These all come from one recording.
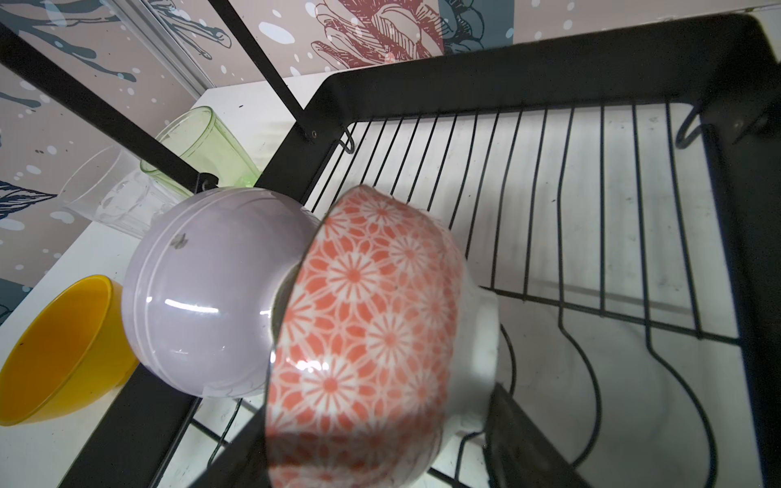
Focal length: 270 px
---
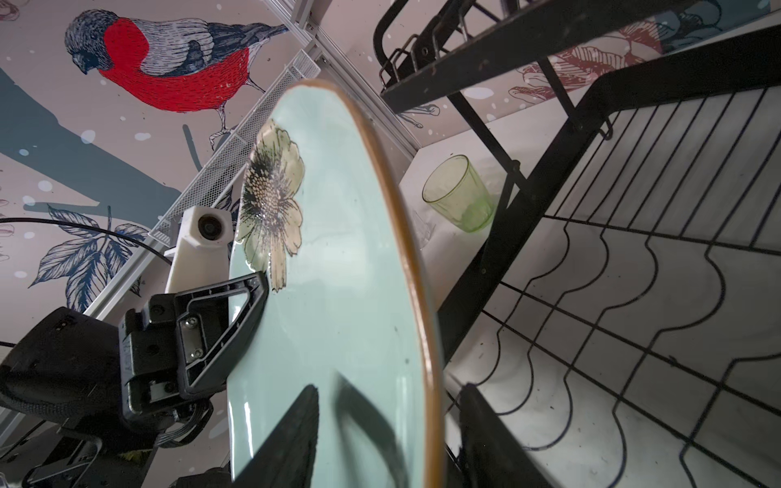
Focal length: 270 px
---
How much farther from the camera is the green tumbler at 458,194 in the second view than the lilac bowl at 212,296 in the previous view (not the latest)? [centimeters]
25.9 centimeters
